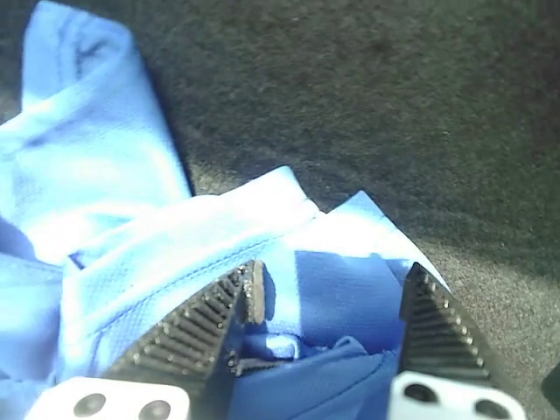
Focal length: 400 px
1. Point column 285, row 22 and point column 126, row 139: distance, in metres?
0.064
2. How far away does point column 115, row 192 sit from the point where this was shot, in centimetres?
13.4
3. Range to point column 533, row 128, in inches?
5.4
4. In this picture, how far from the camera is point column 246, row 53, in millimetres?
132
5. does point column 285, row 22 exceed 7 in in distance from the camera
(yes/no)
no
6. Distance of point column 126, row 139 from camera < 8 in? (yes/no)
yes
